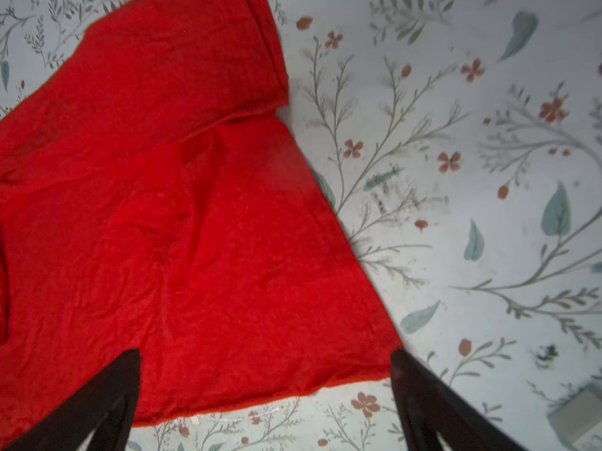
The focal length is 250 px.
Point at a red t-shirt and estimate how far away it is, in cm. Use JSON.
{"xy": [151, 215], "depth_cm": 24.2}
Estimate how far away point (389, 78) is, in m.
0.177
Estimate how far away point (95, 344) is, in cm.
27.7
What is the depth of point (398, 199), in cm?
18.1
